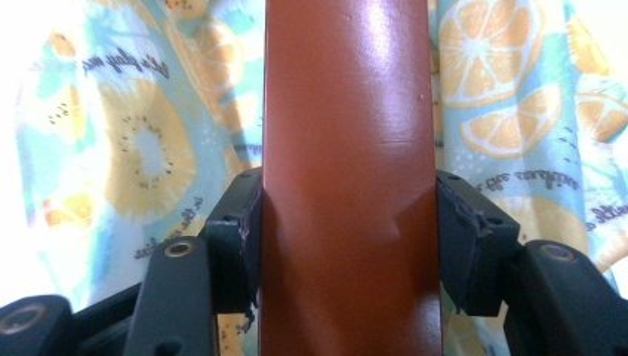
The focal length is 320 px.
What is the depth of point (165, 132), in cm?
11.6
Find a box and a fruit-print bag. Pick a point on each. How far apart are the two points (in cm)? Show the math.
Box: at (348, 184), depth ≈ 8.5 cm
Fruit-print bag: at (126, 149), depth ≈ 9.9 cm
Difference across the image ≈ 6.8 cm
Depth difference = 9.9 - 8.5 = 1.4 cm
Total distance = √(difference across the image² + depth difference²) = √(6.8² + 1.4²) = 6.9 cm
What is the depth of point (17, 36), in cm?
17.0
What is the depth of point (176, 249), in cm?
6.5
